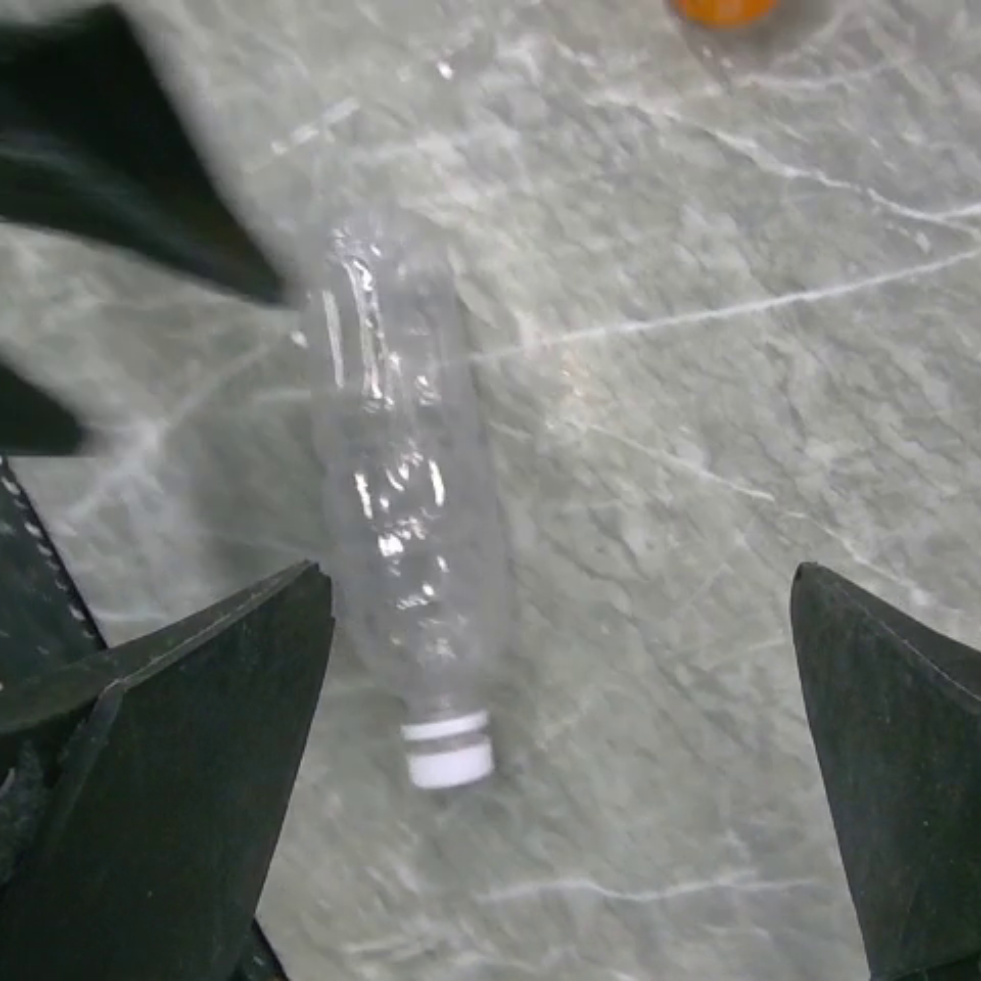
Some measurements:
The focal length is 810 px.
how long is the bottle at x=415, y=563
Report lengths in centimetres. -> 24.6
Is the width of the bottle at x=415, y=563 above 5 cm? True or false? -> true
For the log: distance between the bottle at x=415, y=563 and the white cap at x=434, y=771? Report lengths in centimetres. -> 8.5
